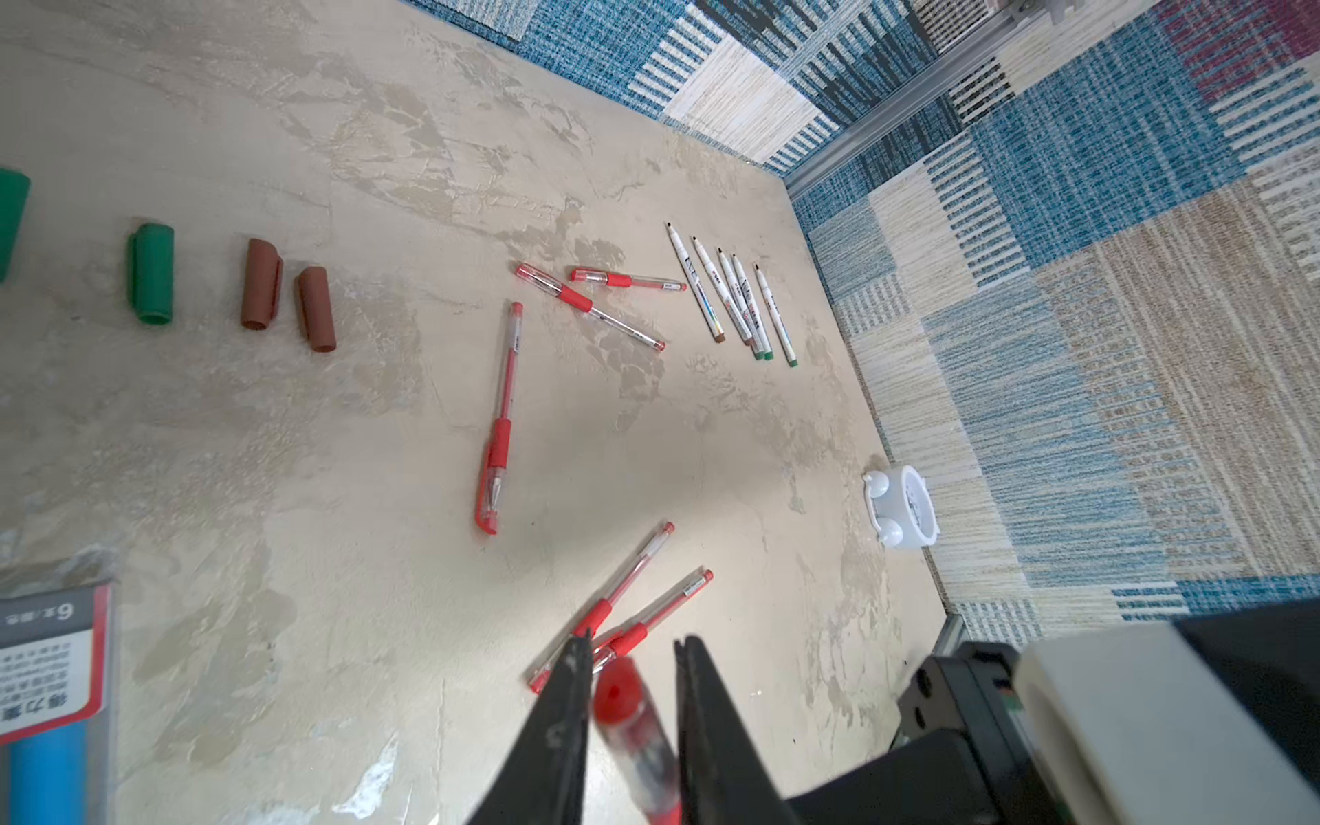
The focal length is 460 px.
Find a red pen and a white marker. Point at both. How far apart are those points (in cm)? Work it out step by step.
Red pen: pixel (497, 456), depth ≈ 28.3 cm
White marker: pixel (772, 307), depth ≈ 60.3 cm
Offset in the image plane ≈ 30.0 cm
Depth offset = 60.3 - 28.3 = 32.0 cm
Distance = sqrt(offset in the image plane^2 + depth offset^2) = sqrt(30.0^2 + 32.0^2) = 43.9 cm
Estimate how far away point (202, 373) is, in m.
0.208
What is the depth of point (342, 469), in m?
0.232
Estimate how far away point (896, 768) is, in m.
0.130
